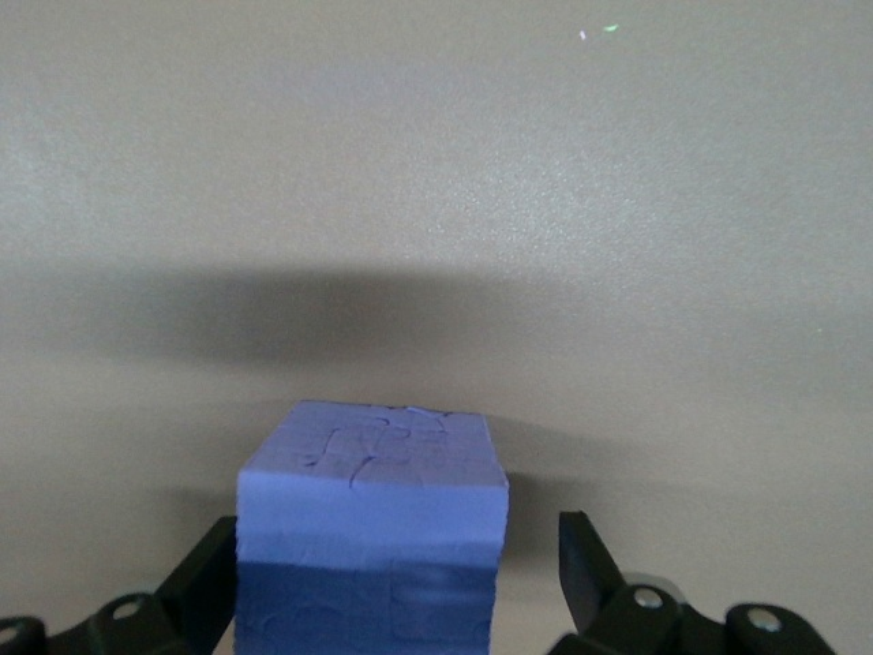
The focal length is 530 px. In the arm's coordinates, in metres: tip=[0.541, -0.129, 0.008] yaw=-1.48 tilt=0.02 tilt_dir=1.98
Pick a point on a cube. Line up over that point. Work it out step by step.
Cube: pixel (371, 539)
Spot straight below the gripper: (405, 521)
Gap right in the picture ~ -0.004 m
Gap up in the picture ~ 0.019 m (measured in the arm's xy plane; from this camera angle, the point appears below the landing spot)
Picture right, in the arm's axes = (cos(yaw), sin(yaw)) = (cos(-1.48), sin(-1.48)) = (0.091, -0.996)
Picture up, in the arm's axes = (-sin(yaw), cos(yaw)) = (0.996, 0.091)
Move = gap right * picture right + gap up * picture up = -0.004 * (0.091, -0.996) + 0.019 * (0.996, 0.091) = (0.019, 0.006) m
Target = tip + move = (0.541, -0.129) + (0.019, 0.006) = (0.560, -0.123) m
Distance to move = sqrt(0.019**2 + 0.006**2) = 0.01992 m
Lined up before the move (within 0.02 m)? 0.01992 < 0.02, so yes
